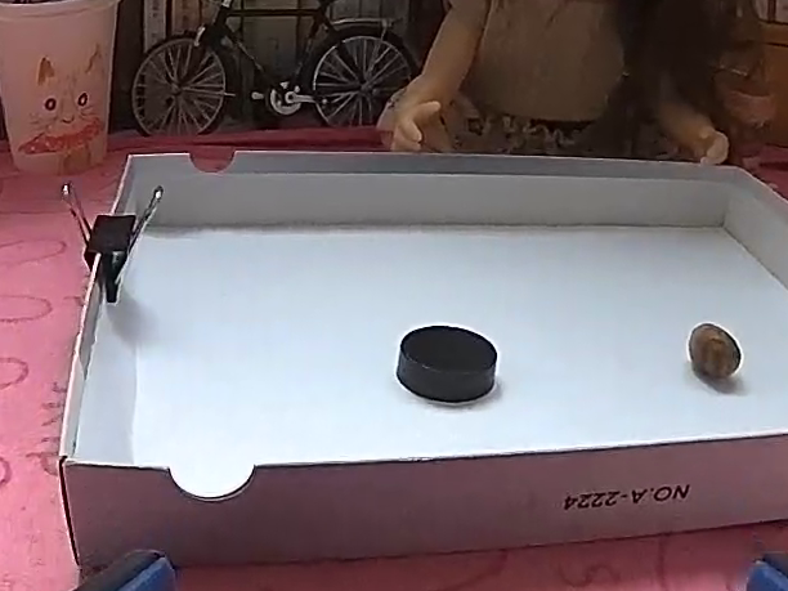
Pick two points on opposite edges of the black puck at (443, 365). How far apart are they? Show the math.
Real span ~ 3.3 cm
Endpoints: (398, 365), (496, 365)
Apparent span = 496 - 398 = 98 px
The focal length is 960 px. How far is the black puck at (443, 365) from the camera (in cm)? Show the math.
Depth = focal length * real span / apparent span = 960 * 3.3 / 98 = 32.3 cm
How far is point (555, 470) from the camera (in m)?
0.248
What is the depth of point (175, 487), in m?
0.224
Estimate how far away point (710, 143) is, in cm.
47.4
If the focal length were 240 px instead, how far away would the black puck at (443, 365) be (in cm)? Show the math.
Depth = focal length * real span / apparent span = 240 * 3.3 / 98 = 8.1 cm
